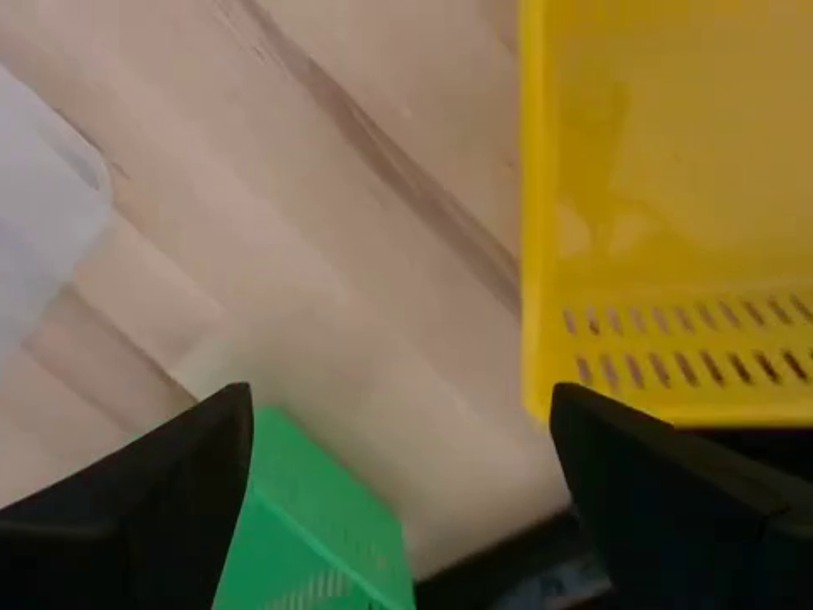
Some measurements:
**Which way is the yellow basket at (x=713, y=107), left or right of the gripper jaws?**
Pretty sure it's right.

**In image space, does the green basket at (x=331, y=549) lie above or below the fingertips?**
The green basket at (x=331, y=549) appears below the fingertips in the photo.

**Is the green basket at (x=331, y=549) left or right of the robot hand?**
I'd say left.

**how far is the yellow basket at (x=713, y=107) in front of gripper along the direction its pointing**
2.9 in.

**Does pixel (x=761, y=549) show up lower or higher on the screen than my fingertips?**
Pixel (x=761, y=549) is lower in the photo.

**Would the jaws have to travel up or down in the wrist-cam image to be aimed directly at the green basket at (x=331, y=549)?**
Move the hand down.

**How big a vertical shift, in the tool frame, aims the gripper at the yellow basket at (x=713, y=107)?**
Move 2.2 in up.

